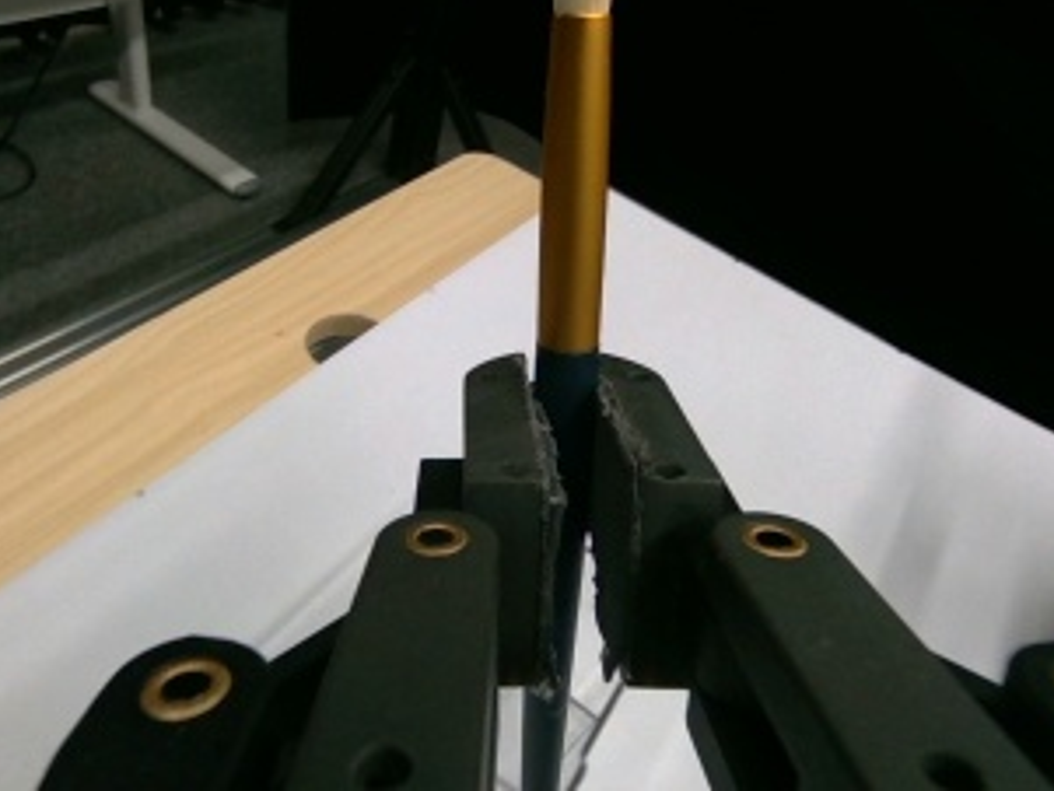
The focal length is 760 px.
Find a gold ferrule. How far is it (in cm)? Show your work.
Pixel: (576, 127)
Edge pixels: (571, 351), (577, 19)
Apparent size = √((577 - 571)² + (351 - 19)²) = 332 px
True size ≈ 3.8 cm
Distance = focal length × true size / apparent size = 760 × 3.8 / 332 = 8.7 cm
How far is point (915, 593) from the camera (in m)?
0.37
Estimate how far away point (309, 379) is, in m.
0.38
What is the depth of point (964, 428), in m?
0.47
